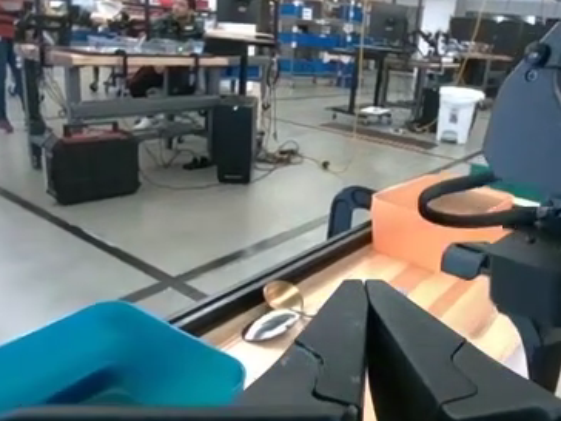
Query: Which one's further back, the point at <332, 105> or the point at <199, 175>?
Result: the point at <332, 105>
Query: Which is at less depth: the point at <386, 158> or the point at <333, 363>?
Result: the point at <333, 363>
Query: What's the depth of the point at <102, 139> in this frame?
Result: about 3.20 m
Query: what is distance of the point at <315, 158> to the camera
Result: about 4.67 m
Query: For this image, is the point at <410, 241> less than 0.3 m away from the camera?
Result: no
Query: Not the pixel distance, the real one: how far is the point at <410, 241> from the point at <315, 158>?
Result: about 4.13 m
